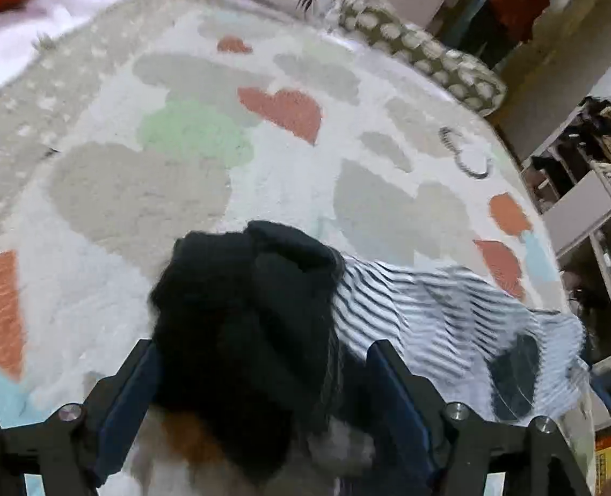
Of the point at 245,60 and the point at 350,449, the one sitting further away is the point at 245,60.
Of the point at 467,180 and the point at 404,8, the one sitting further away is the point at 404,8.
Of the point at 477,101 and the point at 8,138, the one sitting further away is the point at 477,101.
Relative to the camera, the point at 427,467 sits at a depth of 6.0 centimetres.
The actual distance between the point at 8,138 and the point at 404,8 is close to 219.5 centimetres.
